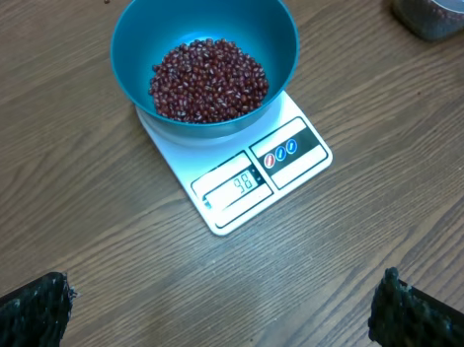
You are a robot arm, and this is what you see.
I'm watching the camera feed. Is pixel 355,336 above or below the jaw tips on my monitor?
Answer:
below
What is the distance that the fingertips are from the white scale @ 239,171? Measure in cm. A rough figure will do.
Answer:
24 cm
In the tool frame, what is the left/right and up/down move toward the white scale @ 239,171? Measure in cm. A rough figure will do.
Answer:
1 cm right; 7 cm down
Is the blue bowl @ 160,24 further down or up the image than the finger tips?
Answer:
up
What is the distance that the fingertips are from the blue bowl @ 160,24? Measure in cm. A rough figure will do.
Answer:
31 cm
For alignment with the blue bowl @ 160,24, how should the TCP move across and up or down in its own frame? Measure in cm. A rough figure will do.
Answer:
7 cm left; 7 cm up
